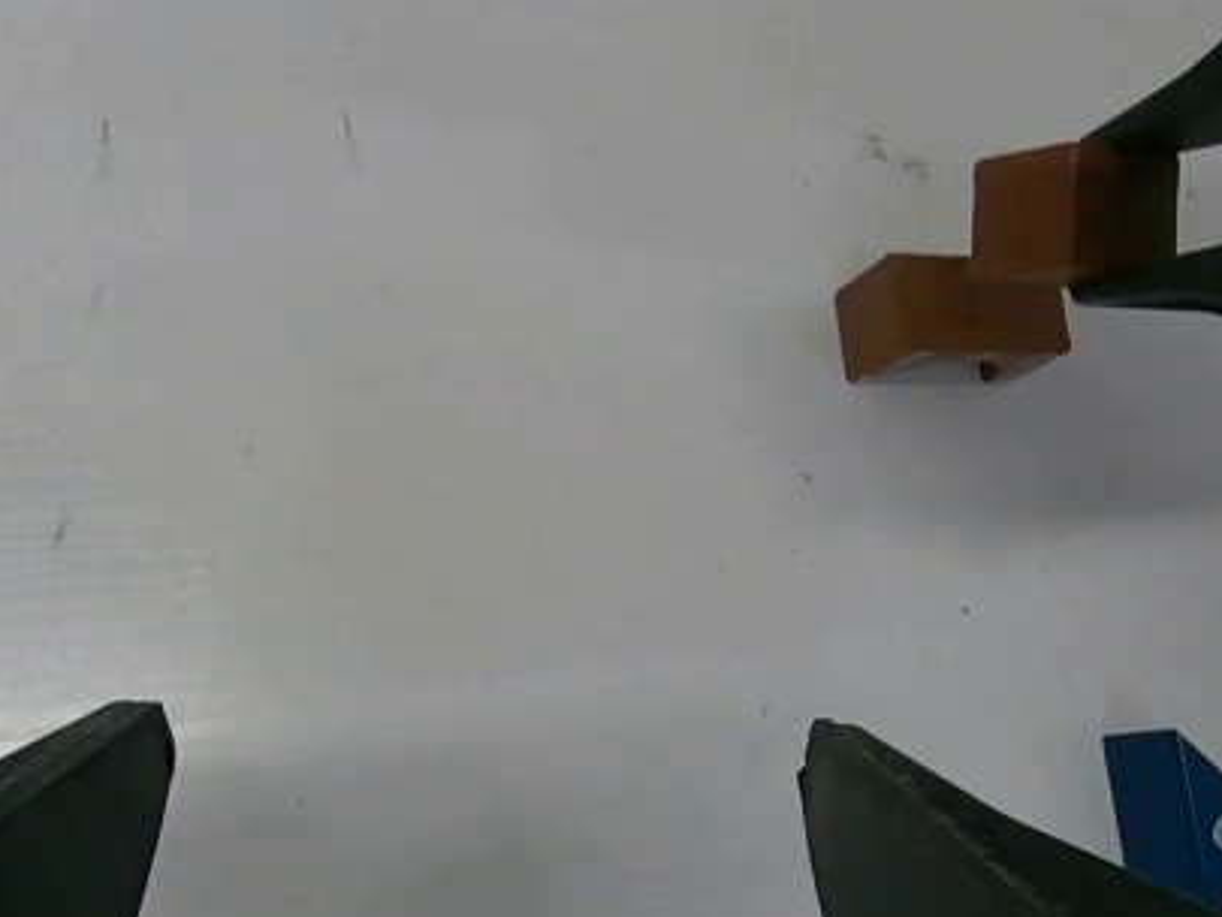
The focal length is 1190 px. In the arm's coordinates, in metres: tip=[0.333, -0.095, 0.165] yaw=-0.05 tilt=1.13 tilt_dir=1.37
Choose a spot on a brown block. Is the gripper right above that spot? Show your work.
Brown block: pixel (1063, 212)
Where the gripper would land: (316, 803)
Offset right in the picture ~ 0.157 m
Offset up in the picture ~ 0.139 m
Picture right, in the arm's axes = (cos(yaw), sin(yaw)) = (cos(-0.05), sin(-0.05)) = (0.999, -0.050)
Picture up, in the arm's axes = (-sin(yaw), cos(yaw)) = (0.050, 0.999)
Move = offset right * picture right + offset up * picture up = 0.157 * (0.999, -0.050) + 0.139 * (0.050, 0.999) = (0.164, 0.131) m
New position = tip + move = (0.333, -0.095) + (0.164, 0.131) = (0.497, 0.036) m
Length of the move = sqrt(0.164**2 + 0.131**2) = 0.210 m
Lined up (within 0.02 m)? 0.210 >= 0.02, so no
